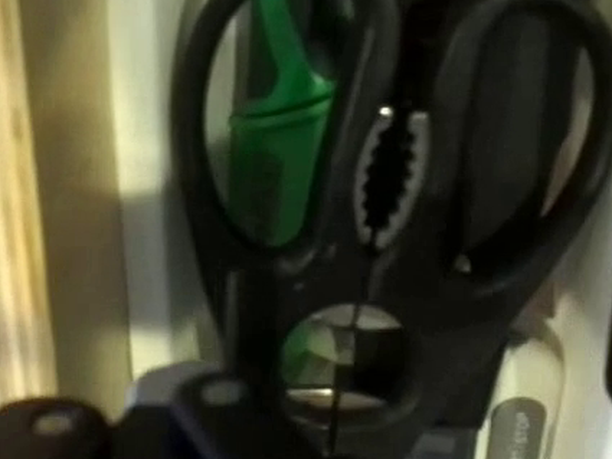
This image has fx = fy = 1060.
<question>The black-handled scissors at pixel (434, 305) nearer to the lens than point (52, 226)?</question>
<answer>No</answer>
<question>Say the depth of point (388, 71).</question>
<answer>19.0 centimeters</answer>
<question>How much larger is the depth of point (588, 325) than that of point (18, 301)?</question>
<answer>5.8 centimeters</answer>
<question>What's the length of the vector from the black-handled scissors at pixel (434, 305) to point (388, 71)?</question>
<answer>4.9 centimeters</answer>
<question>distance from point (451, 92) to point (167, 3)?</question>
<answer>5.4 centimeters</answer>
